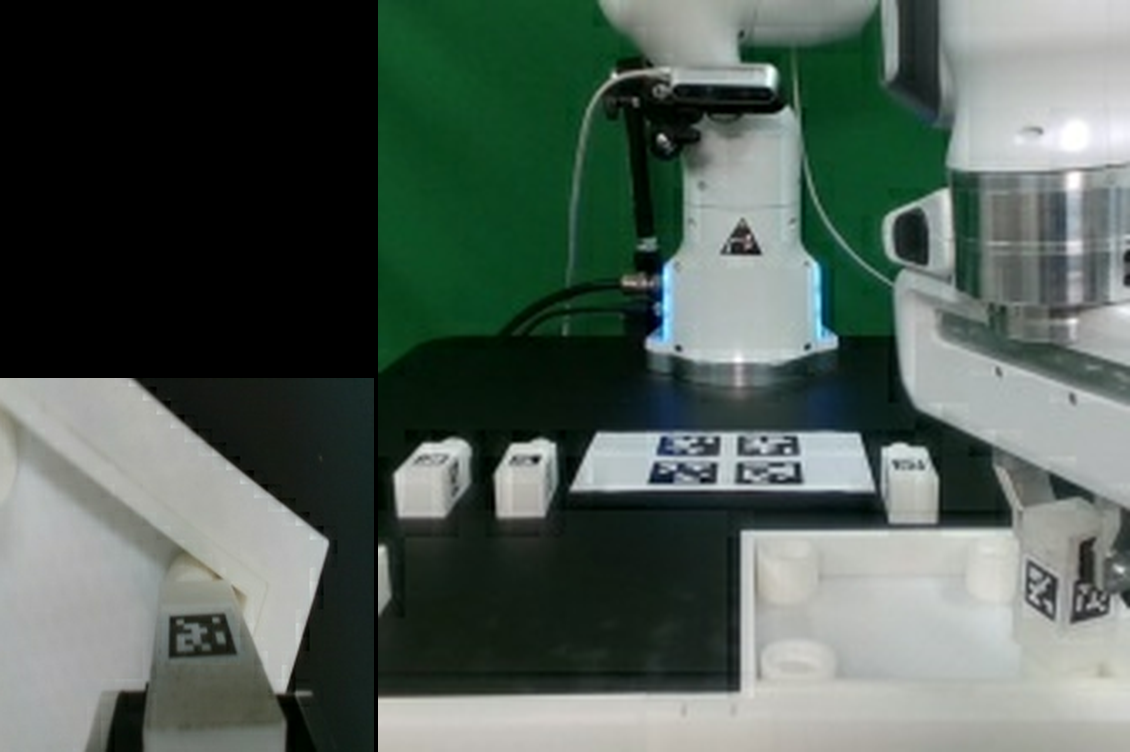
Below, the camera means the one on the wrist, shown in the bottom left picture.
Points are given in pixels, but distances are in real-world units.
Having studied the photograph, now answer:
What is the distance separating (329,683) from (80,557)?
0.14 m

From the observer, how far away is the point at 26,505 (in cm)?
14.2

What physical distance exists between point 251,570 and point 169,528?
0.121 ft

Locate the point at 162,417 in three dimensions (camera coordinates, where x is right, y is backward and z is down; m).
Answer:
(-0.010, -0.111, -0.034)

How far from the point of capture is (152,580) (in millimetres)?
146

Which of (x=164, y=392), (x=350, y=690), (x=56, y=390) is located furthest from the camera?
(x=350, y=690)

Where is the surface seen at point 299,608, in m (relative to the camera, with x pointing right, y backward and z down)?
(0.050, -0.121, 0.011)

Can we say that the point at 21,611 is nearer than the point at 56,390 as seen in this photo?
No

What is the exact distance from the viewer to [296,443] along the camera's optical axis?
141 millimetres

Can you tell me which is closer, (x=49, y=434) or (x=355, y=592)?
(x=49, y=434)

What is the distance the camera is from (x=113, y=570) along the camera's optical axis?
14.6cm

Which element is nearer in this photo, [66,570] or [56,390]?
[56,390]

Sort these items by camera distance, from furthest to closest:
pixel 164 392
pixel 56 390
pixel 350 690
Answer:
1. pixel 350 690
2. pixel 164 392
3. pixel 56 390

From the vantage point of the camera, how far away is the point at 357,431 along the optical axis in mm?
140

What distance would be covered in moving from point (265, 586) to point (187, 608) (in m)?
0.04

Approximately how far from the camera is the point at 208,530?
117 mm

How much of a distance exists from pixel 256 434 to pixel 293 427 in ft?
0.06

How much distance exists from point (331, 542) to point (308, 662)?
0.130 feet

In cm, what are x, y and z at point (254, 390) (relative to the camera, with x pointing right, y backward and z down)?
(3.4, -13.8, -4.9)

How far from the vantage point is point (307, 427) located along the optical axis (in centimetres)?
14.0

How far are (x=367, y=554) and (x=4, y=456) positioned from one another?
0.19 meters

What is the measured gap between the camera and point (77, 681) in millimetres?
154

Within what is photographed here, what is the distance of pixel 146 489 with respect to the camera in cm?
11.5
